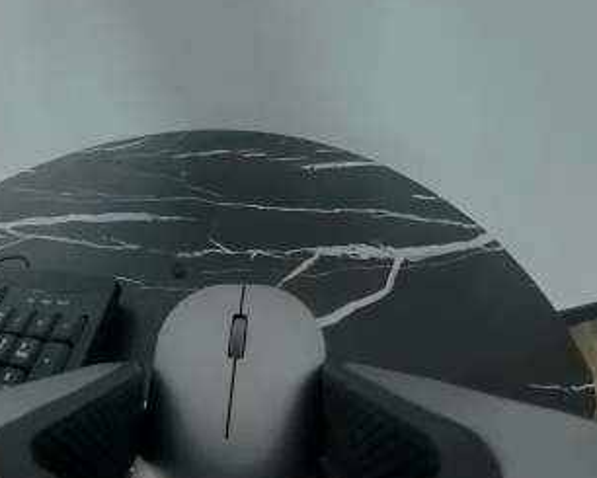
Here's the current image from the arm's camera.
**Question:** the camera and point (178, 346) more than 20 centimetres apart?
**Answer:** no

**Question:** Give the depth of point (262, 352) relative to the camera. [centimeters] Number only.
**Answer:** 8.9

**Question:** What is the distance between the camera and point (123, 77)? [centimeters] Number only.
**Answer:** 37.4

